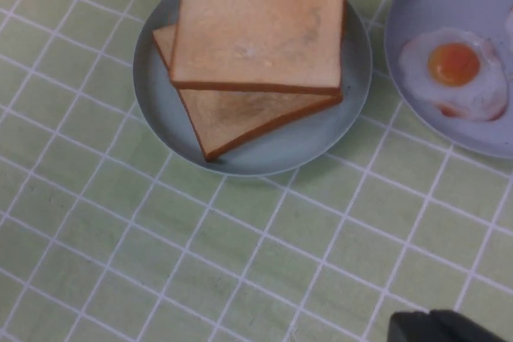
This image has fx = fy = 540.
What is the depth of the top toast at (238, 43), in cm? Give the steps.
True span ≈ 12.1 cm
Endpoints: (175, 41), (339, 47)
Span in pixels = √((339 − 175)² + (47 − 41)²) = 164 px
Distance from the camera = focal length × true span ÷ span in pixels = 540 × 12.1 ÷ 164 = 39.8 cm
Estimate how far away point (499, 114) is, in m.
0.408
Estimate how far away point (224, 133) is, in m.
0.410
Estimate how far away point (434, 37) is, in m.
0.425
